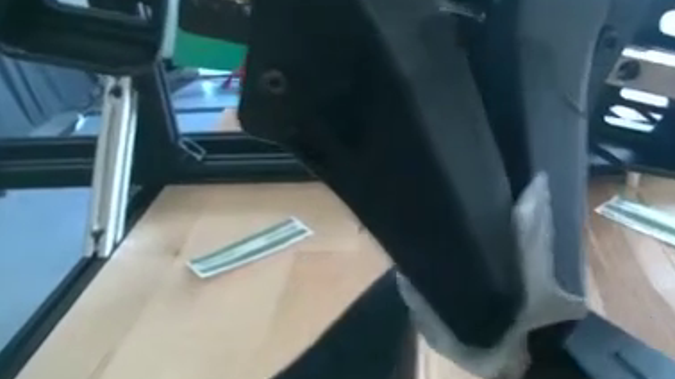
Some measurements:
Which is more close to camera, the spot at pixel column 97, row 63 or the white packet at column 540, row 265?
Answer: white packet at column 540, row 265
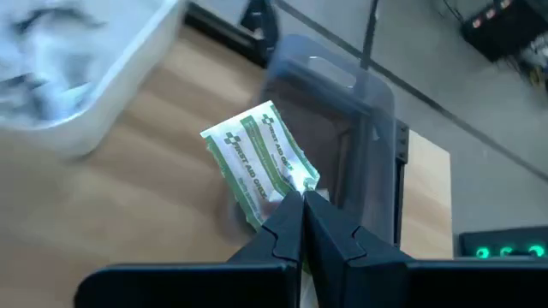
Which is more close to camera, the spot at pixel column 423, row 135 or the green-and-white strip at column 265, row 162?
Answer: green-and-white strip at column 265, row 162
